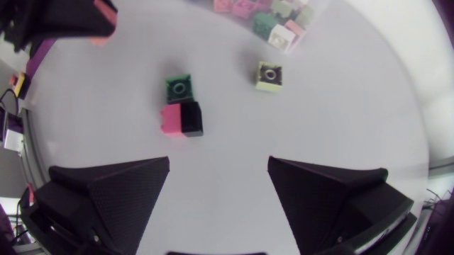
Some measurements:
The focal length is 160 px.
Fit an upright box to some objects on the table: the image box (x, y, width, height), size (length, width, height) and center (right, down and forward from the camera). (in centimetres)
1. black toy block: [181, 101, 23, 36]; [3.4, 2.1, 3.1]; [-3.7, -0.6, 17.5] cm

